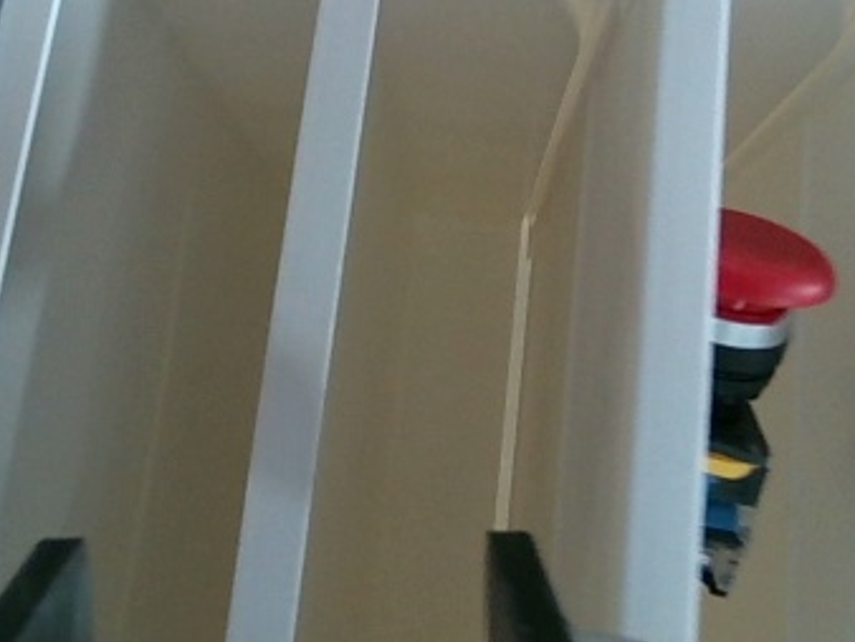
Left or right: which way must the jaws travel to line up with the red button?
Right
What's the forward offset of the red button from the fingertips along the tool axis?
About 0.033 m
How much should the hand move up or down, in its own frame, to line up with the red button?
Up: 0.047 m
